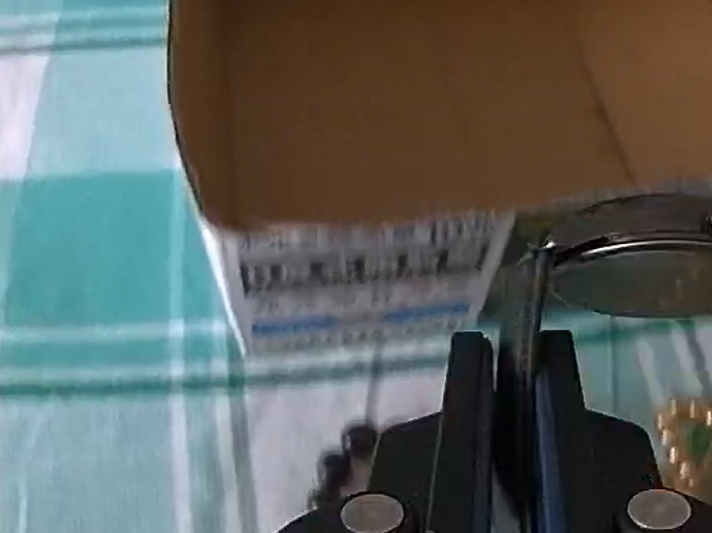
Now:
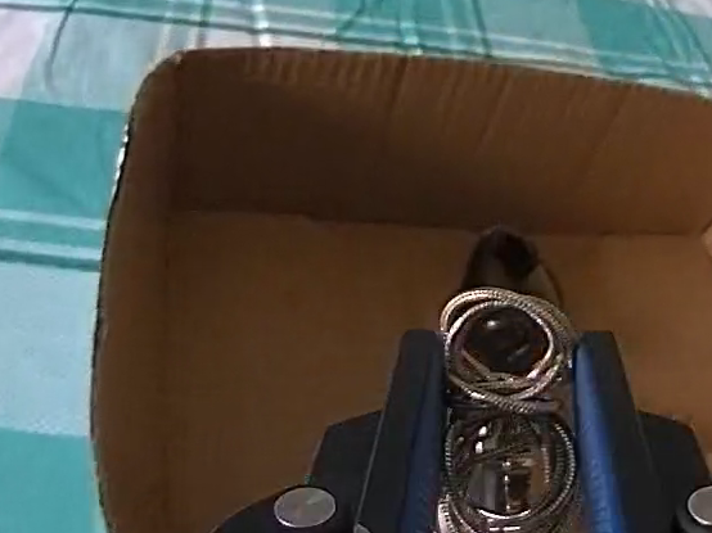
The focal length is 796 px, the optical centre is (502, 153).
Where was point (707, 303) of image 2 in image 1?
[707, 33]
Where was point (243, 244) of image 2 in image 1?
[288, 6]
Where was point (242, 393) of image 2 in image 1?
[295, 117]
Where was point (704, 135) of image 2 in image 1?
out of view
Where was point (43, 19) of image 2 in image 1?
out of view
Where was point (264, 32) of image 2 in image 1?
out of view
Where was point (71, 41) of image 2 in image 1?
out of view
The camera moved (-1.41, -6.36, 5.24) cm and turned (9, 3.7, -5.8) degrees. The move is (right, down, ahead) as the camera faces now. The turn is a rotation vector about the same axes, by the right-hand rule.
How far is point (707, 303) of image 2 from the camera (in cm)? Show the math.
Same point in image 1: (707, 33)
Lens distortion: too large to triangulate
Depth by eye ≈ 38.4 cm
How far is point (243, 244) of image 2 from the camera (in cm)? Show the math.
Same point in image 1: (288, 6)
Lens distortion: too large to triangulate
Depth by eye ≈ 32.4 cm
